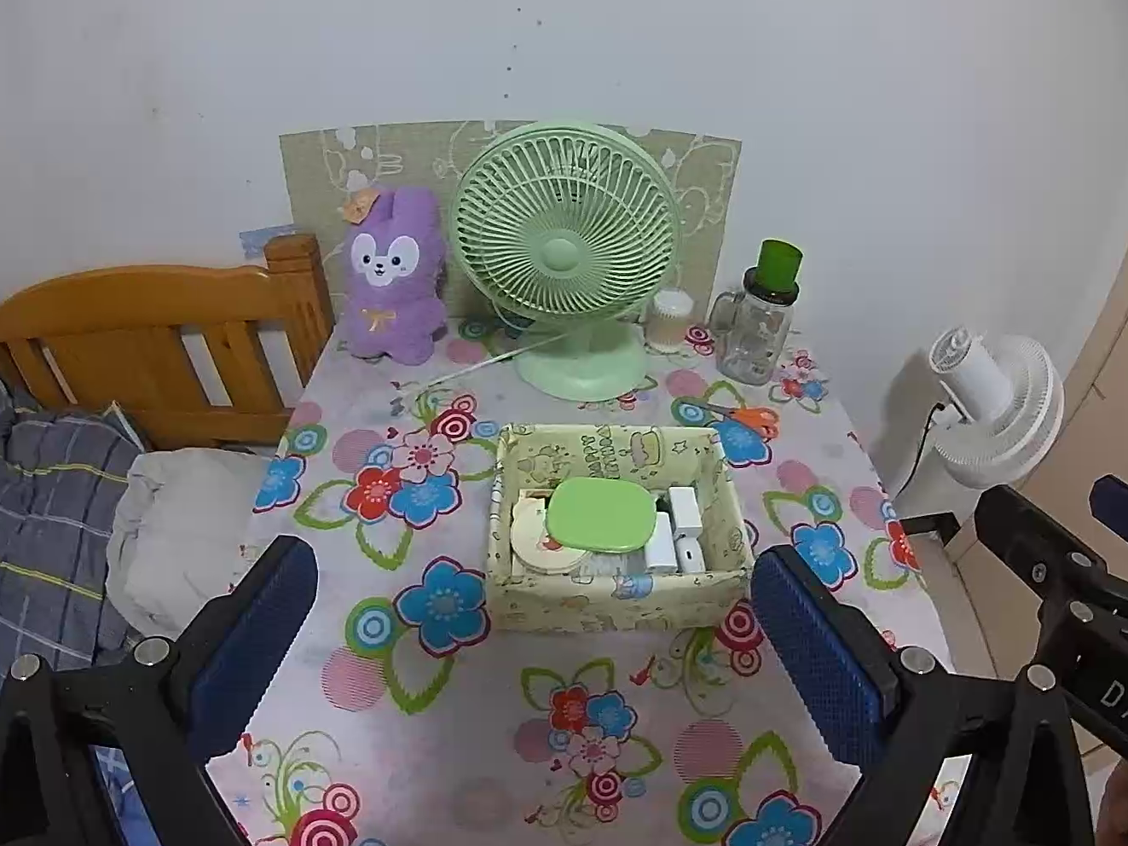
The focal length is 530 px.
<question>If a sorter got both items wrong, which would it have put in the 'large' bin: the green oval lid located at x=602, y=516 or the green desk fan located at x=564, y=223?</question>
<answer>the green oval lid</answer>
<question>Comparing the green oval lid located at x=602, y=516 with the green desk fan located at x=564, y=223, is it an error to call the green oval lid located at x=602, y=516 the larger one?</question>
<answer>yes</answer>
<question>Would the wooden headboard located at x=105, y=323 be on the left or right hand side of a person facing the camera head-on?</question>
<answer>right</answer>
